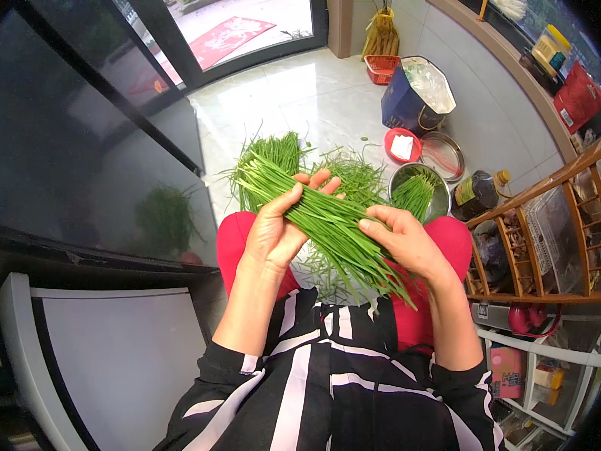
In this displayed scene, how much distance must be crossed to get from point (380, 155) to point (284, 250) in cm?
84.3

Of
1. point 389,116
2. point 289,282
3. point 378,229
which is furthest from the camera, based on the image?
point 389,116

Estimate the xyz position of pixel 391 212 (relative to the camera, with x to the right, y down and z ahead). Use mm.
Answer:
(118, -17, 283)

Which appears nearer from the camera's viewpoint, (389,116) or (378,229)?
(378,229)

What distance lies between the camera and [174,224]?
946 millimetres

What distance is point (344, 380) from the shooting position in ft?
0.815

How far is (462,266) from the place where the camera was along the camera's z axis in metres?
0.369

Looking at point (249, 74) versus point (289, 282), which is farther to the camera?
point (249, 74)

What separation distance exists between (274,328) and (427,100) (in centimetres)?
92.5

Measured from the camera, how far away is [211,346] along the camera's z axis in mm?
287

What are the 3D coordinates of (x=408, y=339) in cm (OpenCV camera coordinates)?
(22.0, 22.7, 38.9)

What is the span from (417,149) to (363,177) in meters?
0.303

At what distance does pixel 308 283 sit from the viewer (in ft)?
2.807

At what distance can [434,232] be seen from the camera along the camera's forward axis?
1.352 ft

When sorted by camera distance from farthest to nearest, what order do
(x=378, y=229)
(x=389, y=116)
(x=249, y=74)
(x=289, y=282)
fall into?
(x=249, y=74) → (x=389, y=116) → (x=289, y=282) → (x=378, y=229)

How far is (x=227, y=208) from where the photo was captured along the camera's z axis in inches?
37.09

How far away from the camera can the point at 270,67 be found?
3.865ft

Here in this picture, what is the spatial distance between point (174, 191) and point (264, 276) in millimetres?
888

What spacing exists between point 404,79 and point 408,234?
0.807m

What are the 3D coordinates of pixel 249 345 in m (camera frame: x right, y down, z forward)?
(-0.068, 0.166, 0.283)

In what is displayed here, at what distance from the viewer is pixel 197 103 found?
1122 mm

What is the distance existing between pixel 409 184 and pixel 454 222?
511 mm
